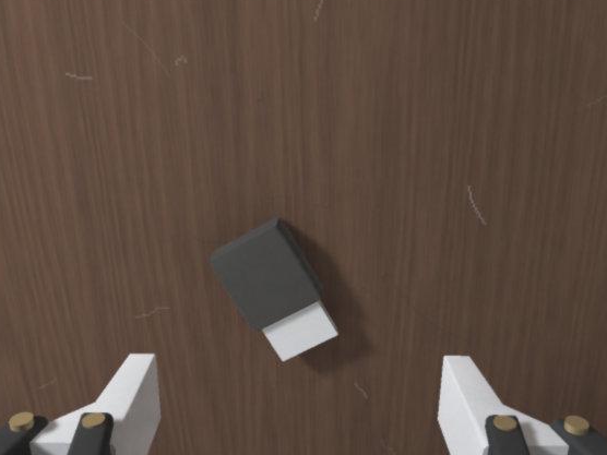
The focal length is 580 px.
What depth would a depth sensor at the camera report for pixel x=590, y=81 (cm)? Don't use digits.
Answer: nineteen centimetres
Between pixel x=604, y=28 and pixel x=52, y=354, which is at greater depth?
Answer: pixel x=52, y=354
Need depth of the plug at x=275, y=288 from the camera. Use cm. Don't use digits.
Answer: twenty centimetres
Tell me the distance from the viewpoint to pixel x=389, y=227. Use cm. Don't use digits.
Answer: twenty centimetres
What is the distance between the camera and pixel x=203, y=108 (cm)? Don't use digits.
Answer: nineteen centimetres
